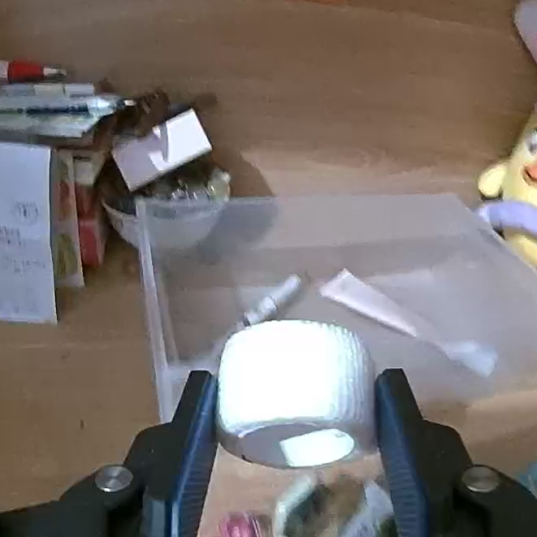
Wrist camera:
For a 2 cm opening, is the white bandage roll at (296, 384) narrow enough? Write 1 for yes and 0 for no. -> 0
